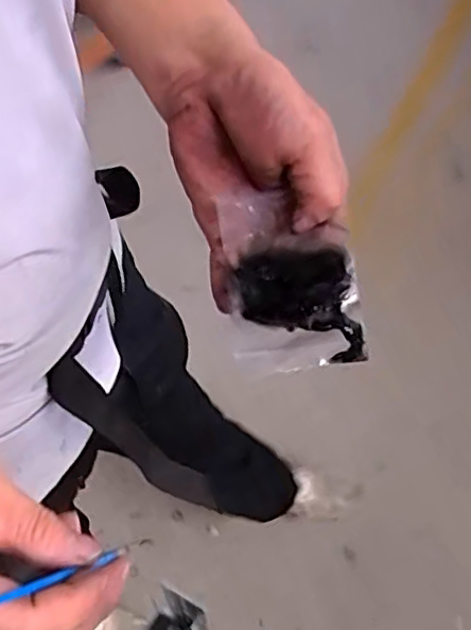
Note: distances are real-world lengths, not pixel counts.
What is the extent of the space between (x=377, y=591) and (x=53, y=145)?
1.150 meters

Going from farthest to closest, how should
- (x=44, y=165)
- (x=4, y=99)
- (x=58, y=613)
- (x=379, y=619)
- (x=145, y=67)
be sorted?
1. (x=379, y=619)
2. (x=145, y=67)
3. (x=44, y=165)
4. (x=4, y=99)
5. (x=58, y=613)

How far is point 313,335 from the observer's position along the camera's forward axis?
1.140ft

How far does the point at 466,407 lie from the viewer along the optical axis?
6.664ft

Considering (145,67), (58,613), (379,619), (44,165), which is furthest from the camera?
(379,619)

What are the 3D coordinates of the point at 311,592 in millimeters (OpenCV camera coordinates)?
(150, 548, 1229)

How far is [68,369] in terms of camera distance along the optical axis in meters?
0.429

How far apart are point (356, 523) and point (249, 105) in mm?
1171

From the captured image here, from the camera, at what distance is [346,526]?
1.320 metres

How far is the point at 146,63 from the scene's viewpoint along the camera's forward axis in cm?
38.2

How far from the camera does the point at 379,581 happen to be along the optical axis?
1243 millimetres

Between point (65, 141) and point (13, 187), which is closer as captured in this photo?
point (13, 187)

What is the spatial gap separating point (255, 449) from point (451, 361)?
121.3 centimetres

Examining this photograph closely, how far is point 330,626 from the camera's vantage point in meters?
1.192

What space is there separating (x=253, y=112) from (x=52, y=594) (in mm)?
245

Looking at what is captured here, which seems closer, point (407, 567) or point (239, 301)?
point (239, 301)

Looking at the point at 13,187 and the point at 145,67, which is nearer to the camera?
the point at 13,187

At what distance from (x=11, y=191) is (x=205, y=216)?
0.108 meters

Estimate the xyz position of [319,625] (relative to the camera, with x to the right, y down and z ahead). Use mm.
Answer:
(163, 596, 1191)

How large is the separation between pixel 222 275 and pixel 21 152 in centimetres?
12.3

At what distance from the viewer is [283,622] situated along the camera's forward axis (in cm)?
119.6

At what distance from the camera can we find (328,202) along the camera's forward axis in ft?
1.135

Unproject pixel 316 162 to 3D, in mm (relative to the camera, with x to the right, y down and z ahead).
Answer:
(42, -78, 340)
